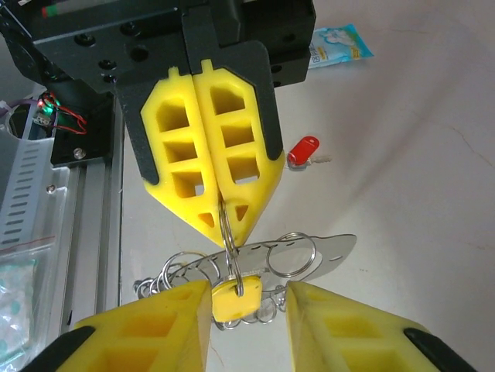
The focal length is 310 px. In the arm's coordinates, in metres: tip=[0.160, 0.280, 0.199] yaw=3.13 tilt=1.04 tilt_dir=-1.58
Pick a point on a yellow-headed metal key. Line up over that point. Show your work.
Yellow-headed metal key: pixel (233, 301)
Where the gripper would land: (249, 349)
Offset right in the picture ≈ -0.006 m
Offset up in the picture ≈ 0.002 m
Picture right, in the arm's axes = (cos(yaw), sin(yaw)) = (cos(3.13), sin(3.13)) = (-1.000, 0.012)
Picture up, in the arm's axes = (-sin(yaw), cos(yaw)) = (-0.012, -1.000)
Move = offset right * picture right + offset up * picture up = -0.006 * (-1.000, 0.012) + 0.002 * (-0.012, -1.000) = (0.006, -0.002) m
Target = tip + move = (0.160, 0.280) + (0.006, -0.002) = (0.166, 0.278) m
Distance to move = sqrt(0.006^2 + (-0.002)^2) = 0.006 m
Lined up already (within 0.02 m)? 0.006 < 0.02, so yes
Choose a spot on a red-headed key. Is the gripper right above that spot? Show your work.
Red-headed key: pixel (303, 149)
Where the gripper would land: (249, 349)
Offset right in the picture ≈ 0.063 m
Offset up in the picture ≈ 0.209 m
Picture right, in the arm's axes = (cos(yaw), sin(yaw)) = (cos(3.13), sin(3.13)) = (-1.000, 0.012)
Picture up, in the arm's axes = (-sin(yaw), cos(yaw)) = (-0.012, -1.000)
Move = offset right * picture right + offset up * picture up = 0.063 * (-1.000, 0.012) + 0.209 * (-0.012, -1.000) = (-0.066, -0.208) m
Target = tip + move = (0.160, 0.280) + (-0.066, -0.208) = (0.094, 0.072) m
Distance to move = sqrt((-0.066)^2 + (-0.208)^2) = 0.218 m
Lined up (within 0.02 m)? 0.218 >= 0.02, so no
